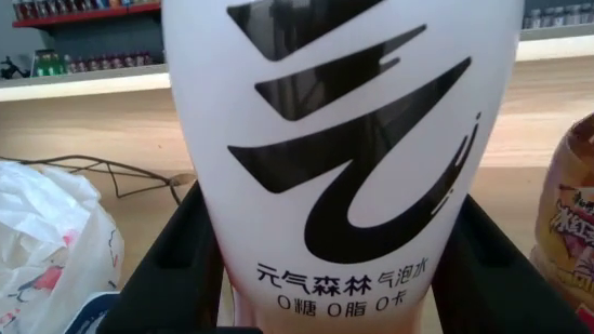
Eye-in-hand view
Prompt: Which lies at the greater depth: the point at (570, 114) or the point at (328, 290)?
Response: point at (570, 114)

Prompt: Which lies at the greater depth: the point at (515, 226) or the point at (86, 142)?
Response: point at (86, 142)

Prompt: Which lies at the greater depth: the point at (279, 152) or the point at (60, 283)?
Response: point at (60, 283)

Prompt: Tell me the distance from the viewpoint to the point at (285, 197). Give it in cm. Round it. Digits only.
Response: 7

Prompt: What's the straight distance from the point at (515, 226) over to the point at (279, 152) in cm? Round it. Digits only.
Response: 37

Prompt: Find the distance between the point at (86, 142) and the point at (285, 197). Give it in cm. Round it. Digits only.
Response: 67

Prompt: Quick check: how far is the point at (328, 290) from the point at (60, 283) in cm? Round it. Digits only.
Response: 27

